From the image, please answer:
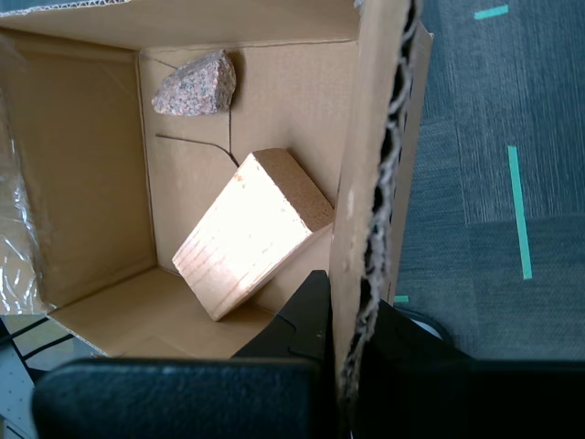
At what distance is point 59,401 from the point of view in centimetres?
3.5

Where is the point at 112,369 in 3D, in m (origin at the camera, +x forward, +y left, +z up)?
(0.034, 0.018, -0.015)

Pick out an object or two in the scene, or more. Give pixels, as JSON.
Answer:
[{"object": "wooden block", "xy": [246, 240]}]

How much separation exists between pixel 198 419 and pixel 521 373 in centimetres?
3.2

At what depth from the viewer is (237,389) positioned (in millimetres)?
34

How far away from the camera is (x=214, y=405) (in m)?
0.035

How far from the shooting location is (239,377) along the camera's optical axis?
3.4 centimetres

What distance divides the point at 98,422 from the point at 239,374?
0.016 meters

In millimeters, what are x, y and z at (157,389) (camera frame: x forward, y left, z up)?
(34, 14, -17)

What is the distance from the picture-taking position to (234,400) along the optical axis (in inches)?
1.36

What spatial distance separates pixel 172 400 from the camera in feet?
0.113

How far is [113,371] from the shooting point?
0.034 m

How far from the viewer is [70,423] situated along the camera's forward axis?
3.6 cm
